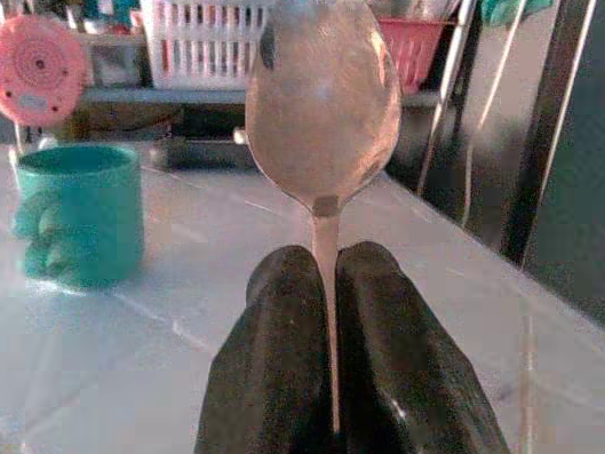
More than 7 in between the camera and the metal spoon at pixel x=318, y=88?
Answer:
No.
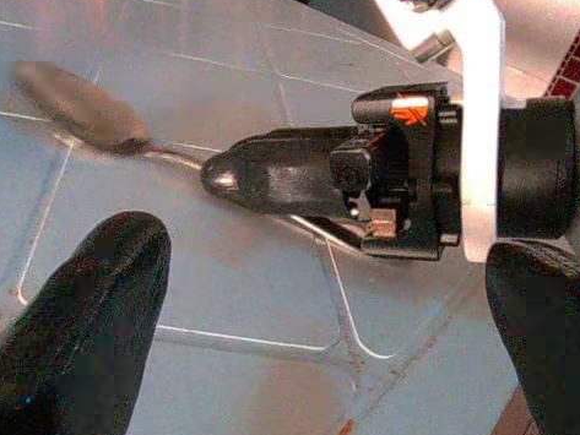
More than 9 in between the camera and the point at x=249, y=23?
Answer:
Yes.
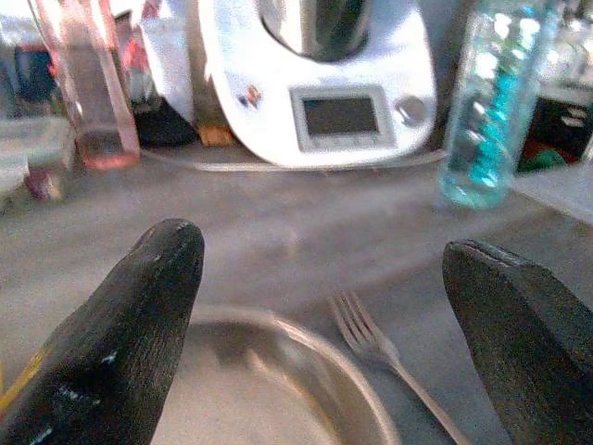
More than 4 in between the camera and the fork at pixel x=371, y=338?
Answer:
Yes.
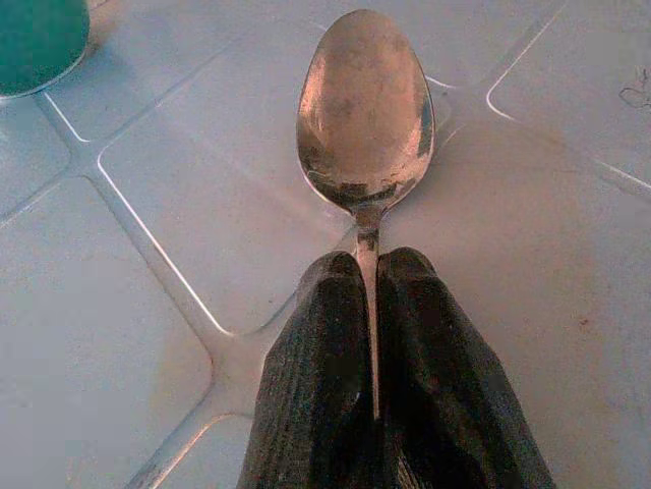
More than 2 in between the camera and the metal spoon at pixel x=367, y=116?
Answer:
Yes.
